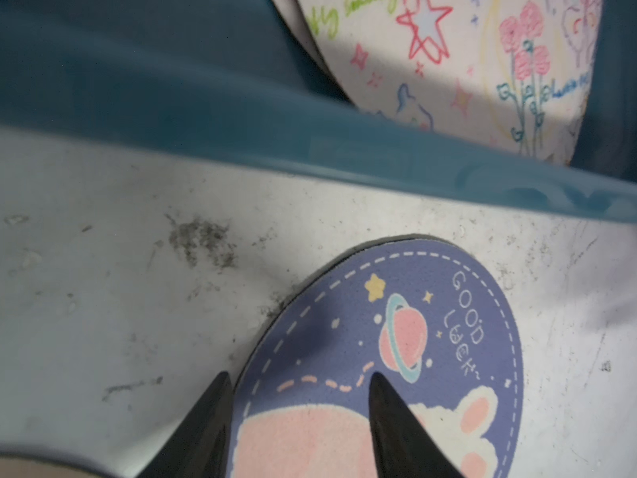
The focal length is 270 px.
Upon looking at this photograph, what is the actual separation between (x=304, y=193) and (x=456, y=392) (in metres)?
0.125

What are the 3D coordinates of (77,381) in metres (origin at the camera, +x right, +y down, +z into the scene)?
(-0.073, 0.040, 0.078)

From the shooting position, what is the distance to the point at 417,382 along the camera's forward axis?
13.1 centimetres

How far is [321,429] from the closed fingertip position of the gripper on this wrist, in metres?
0.030

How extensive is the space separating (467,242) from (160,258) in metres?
0.138

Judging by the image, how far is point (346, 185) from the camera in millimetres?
110

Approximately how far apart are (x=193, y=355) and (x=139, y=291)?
1.06 inches

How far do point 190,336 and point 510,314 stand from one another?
166mm

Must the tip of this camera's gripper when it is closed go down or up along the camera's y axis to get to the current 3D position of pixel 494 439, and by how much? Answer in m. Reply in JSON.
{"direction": "down", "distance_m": 0.057}

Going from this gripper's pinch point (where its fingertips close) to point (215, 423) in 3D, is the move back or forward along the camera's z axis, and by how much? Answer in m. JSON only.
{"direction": "back", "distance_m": 0.025}

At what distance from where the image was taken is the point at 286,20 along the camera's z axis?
0.288 feet

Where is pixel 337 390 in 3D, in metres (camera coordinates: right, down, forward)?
(0.007, 0.060, 0.114)

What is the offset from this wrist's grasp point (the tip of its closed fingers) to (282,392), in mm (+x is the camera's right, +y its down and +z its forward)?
(-10, 6, 8)

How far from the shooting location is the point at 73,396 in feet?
0.253

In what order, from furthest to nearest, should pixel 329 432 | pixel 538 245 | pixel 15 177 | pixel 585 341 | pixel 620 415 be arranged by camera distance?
1. pixel 620 415
2. pixel 585 341
3. pixel 538 245
4. pixel 329 432
5. pixel 15 177

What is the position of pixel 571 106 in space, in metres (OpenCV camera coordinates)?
(0.124, -0.061, 0.137)

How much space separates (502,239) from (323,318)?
11.0 centimetres

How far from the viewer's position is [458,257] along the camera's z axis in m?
0.137

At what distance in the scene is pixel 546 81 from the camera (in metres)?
0.125

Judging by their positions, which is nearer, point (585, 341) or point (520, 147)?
point (520, 147)

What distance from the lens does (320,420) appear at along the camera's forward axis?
0.366 feet

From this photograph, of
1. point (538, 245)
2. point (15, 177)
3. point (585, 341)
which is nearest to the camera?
point (15, 177)

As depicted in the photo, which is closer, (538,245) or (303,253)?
(303,253)

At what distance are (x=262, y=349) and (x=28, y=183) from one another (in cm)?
8.5

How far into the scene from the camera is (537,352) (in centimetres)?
16.9

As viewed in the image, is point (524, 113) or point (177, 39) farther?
point (524, 113)

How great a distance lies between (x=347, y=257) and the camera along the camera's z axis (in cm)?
11.3
